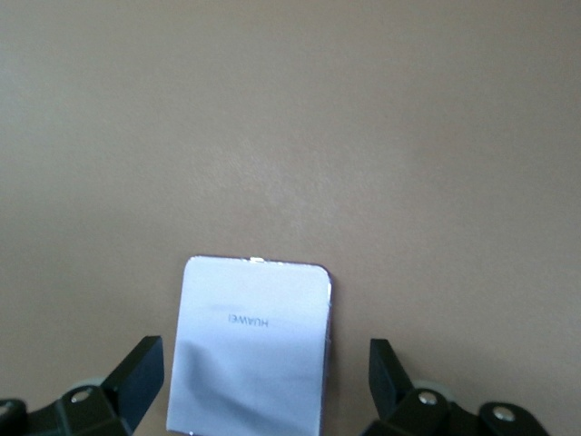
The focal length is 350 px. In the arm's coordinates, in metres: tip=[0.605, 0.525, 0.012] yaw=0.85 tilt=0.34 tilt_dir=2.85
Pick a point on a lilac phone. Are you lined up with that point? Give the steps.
Lilac phone: pixel (250, 346)
Going straight down, the gripper lands at: (273, 344)
Gap right in the image ≈ -0.012 m
Gap up in the image ≈ -0.001 m
Image right, in the arm's axes = (cos(yaw), sin(yaw)) = (cos(0.85), sin(0.85)) = (0.660, 0.751)
Image up, in the arm's axes = (-sin(yaw), cos(yaw)) = (-0.751, 0.660)
Move = gap right × image right + gap up × image up = -0.012 × (0.660, 0.751) + (-0.001) × (-0.751, 0.660) = (-0.007, -0.010) m
New position = tip + move = (0.605, 0.525) + (-0.007, -0.010) = (0.598, 0.515) m
Distance to move = √((-0.007)² + (-0.010)²) = 0.012 m
Lined up (within 0.02 m)? 0.012 < 0.02, so yes
